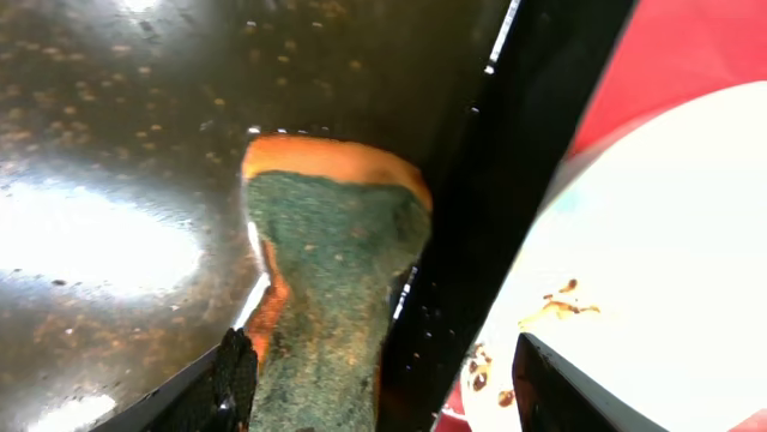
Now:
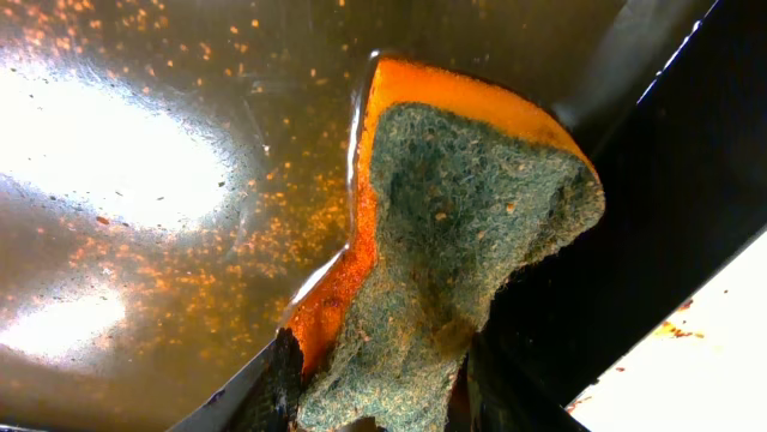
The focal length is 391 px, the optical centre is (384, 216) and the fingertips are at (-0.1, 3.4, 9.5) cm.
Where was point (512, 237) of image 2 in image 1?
[368, 254]
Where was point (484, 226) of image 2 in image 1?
[339, 249]
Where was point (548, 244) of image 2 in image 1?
[406, 255]
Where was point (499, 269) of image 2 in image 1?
[367, 280]
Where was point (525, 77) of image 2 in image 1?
[375, 129]
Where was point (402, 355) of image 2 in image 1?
[313, 363]
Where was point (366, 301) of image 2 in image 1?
[285, 324]
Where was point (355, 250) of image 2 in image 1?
[275, 285]
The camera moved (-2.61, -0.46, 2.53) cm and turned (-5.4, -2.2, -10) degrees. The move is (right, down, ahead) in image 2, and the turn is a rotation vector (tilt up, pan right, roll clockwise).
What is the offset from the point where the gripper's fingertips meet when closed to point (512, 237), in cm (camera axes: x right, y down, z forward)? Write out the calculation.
In image 1: (368, 254)
Lens distortion: small
Without the rotation = (368, 254) rotated by (5.4, 2.2, 10) degrees = (380, 215)
Disparity in x = 380 - 512 = -132 px
Pixels from centre = 380 - 384 = -4 px
Depth = (focal length × move right - pixels from centre × move ahead) / disparity = (391 × (-2.61) - (-4) × 2.53) / (-132) = (-1020.51 - (-10.12)) / (-132) = -1010.39 / (-132) = 7.7 cm
Right of the camera = (x - centre x) × depth / focal length = (512 - 384) × 7.7 / 391 = 2.5 cm
Down from the camera = (y - centre y) × depth / focal length = (237 - 216) × 7.7 / 391 = 0.4 cm
Offset = (right, down, depth) - fingertips = (2.5, 0.4, 7.7) - (-0.1, 3.4, 9.5) = (2.6, -3.0, -1.8) cm
Between the fingers? no
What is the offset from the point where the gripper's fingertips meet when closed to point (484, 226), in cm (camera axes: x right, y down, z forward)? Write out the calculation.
In image 1: (339, 249)
Lens distortion: small
Without the rotation = (339, 249) rotated by (5.4, 2.2, 10) degrees = (352, 205)
Disparity in x = 352 - 484 = -132 px
Pixels from centre = 352 - 384 = -32 px
Depth = (focal length × move right - pixels from centre × move ahead) / disparity = (391 × (-2.61) - (-32) × 2.53) / (-132) = (-1020.51 - (-80.96)) / (-132) = -939.55 / (-132) = 7.1 cm
Right of the camera = (x - centre x) × depth / focal length = (484 - 384) × 7.1 / 391 = 1.8 cm
Down from the camera = (y - centre y) × depth / focal length = (226 - 216) × 7.1 / 391 = 0.2 cm
Offset = (right, down, depth) - fingertips = (1.8, 0.2, 7.1) - (-0.1, 3.4, 9.5) = (1.9, -3.2, -2.4) cm
Between the fingers? no
